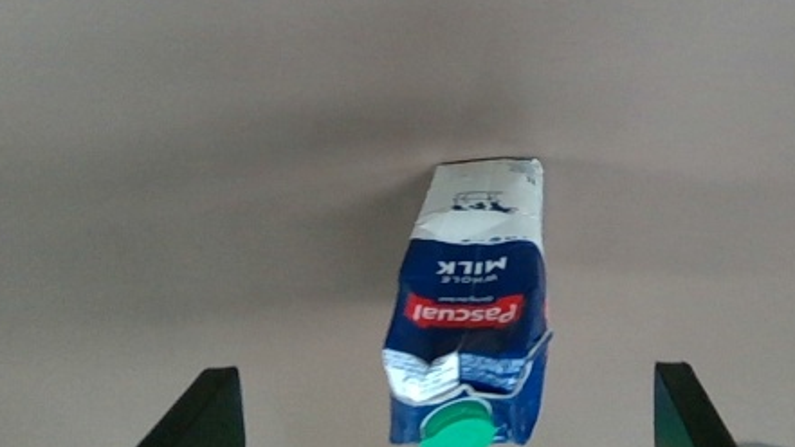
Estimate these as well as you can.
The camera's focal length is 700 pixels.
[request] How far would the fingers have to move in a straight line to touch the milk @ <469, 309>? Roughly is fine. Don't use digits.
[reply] seventeen centimetres
